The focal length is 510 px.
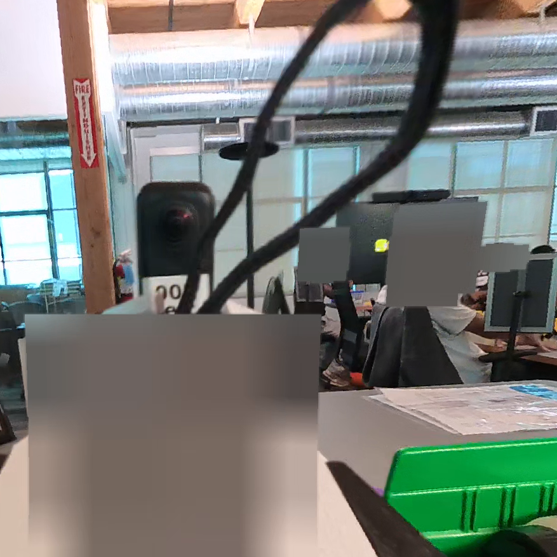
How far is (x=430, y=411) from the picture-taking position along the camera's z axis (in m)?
0.76

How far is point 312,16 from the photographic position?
16.848 ft

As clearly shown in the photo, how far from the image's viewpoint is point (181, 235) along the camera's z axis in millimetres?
300

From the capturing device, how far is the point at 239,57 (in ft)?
15.43

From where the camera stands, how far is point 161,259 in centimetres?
29.9

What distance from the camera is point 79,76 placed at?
2997mm
